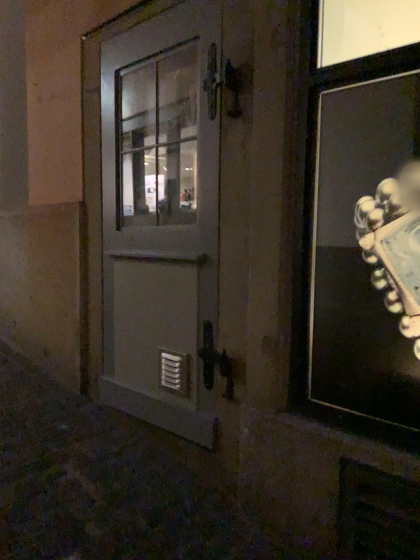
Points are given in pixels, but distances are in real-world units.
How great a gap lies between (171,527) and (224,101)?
5.37 feet

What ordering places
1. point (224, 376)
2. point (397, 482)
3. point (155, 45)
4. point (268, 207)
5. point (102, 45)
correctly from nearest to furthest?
1. point (397, 482)
2. point (268, 207)
3. point (224, 376)
4. point (155, 45)
5. point (102, 45)

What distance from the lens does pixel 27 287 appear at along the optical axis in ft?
10.4

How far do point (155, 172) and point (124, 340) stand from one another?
34.2 inches

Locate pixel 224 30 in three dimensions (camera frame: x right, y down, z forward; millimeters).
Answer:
(58, -984, 1847)

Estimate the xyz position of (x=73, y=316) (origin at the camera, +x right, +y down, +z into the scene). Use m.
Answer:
(-0.80, 0.21, 2.76)

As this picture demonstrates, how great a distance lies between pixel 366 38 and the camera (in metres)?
2.11

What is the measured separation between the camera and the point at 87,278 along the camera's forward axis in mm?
2654

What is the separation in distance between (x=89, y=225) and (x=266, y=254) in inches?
49.8

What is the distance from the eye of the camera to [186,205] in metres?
2.16

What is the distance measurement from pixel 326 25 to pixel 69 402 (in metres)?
2.17

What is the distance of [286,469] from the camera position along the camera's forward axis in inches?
66.9

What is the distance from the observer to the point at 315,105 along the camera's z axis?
165 cm

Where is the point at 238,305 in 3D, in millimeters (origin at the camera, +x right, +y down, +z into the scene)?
(112, 101, 1897)

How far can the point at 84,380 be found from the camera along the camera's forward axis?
2.71m

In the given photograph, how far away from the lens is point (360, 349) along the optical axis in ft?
13.9

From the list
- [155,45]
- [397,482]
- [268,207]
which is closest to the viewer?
[397,482]

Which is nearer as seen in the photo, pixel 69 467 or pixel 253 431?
pixel 253 431

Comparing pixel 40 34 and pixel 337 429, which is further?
pixel 40 34

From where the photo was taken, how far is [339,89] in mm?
1609

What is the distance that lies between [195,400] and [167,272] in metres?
0.59

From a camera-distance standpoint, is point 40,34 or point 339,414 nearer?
point 339,414

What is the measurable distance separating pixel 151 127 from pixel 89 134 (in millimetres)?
467
